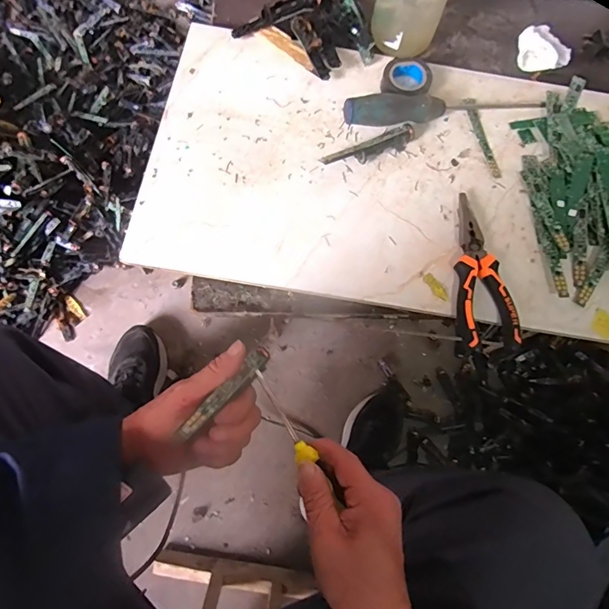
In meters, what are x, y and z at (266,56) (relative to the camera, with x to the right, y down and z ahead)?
(-0.041, -0.264, 0.443)

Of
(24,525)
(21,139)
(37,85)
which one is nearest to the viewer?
(24,525)

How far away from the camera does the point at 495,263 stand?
15.42 inches

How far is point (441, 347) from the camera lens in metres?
0.825

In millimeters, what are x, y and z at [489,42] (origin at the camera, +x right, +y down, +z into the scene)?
(216, -307, 486)

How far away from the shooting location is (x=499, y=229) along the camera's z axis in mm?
417

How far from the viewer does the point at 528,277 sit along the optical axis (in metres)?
0.406

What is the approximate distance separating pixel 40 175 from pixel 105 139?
0.454 feet

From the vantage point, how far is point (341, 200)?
16.15 inches

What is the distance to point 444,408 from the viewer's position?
79.2cm

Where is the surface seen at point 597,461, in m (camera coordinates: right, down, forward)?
(0.510, 0.274, 0.723)

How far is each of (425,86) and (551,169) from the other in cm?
15.6

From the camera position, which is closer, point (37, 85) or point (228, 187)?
point (228, 187)

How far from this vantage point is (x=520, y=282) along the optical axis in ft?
1.325

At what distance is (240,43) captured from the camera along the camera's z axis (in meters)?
0.441

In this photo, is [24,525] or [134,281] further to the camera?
[134,281]

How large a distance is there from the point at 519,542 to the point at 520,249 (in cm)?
26.0

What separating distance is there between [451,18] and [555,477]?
745mm

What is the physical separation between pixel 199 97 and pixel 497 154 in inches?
12.39

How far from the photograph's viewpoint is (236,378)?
0.338 m

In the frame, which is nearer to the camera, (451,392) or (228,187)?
(228,187)

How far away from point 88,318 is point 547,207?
29.96 inches

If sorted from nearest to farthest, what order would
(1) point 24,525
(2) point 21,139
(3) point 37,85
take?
(1) point 24,525 → (2) point 21,139 → (3) point 37,85
